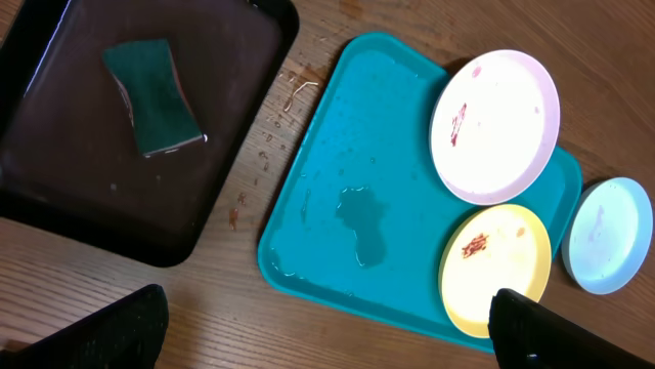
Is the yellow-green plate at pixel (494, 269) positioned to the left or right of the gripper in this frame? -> Right
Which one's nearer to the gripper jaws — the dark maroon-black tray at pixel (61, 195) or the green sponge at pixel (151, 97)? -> The green sponge
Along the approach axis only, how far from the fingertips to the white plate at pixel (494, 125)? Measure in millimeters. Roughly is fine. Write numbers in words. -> Three hundred forty-one millimetres
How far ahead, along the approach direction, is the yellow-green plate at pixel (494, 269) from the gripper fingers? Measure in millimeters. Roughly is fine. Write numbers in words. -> Two hundred ninety-six millimetres
